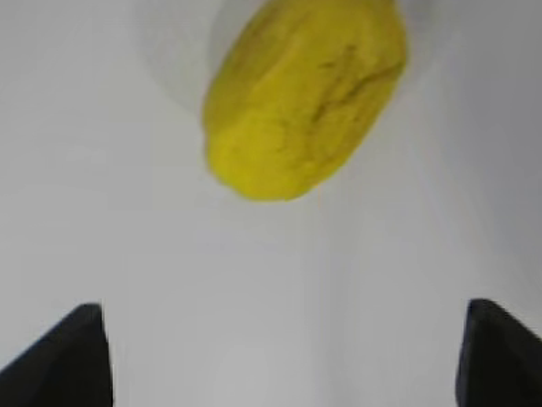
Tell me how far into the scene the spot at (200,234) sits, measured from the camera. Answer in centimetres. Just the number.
26.6

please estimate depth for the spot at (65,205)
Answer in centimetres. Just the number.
26.8

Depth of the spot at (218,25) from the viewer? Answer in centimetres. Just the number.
23.5

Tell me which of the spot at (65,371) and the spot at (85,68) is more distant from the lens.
spot at (85,68)

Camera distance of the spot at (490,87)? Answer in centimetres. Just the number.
23.3

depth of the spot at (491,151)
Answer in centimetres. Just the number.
24.0

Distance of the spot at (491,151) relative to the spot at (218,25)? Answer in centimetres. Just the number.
10.7

